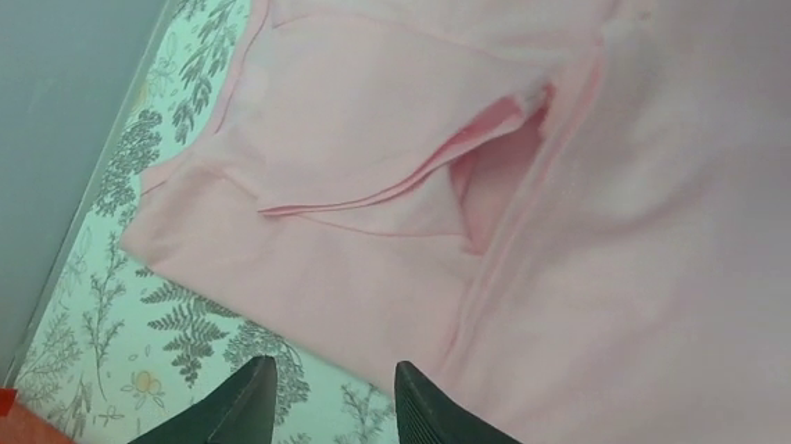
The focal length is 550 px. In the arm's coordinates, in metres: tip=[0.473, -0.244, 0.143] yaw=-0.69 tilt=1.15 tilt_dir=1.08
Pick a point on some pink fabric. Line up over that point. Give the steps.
Pink fabric: at (576, 258)
Spot straight below the gripper: (436, 397)
Offset right in the image: about 0.068 m
Offset up in the image: about 0.061 m
Image right, in the arm's axes = (cos(yaw), sin(yaw)) = (cos(-0.69), sin(-0.69)) = (0.771, -0.637)
Image up, in the arm's axes = (-sin(yaw), cos(yaw)) = (0.637, 0.771)
Move = offset right * image right + offset up * image up = 0.068 * (0.771, -0.637) + 0.061 * (0.637, 0.771) = (0.091, 0.004) m
Goal = tip + move = (0.473, -0.244) + (0.091, 0.004) = (0.564, -0.240) m
Length of the move = sqrt(0.091^2 + 0.004^2) = 0.091 m
Already lined up (within 0.02 m)? 0.091 >= 0.02, so no
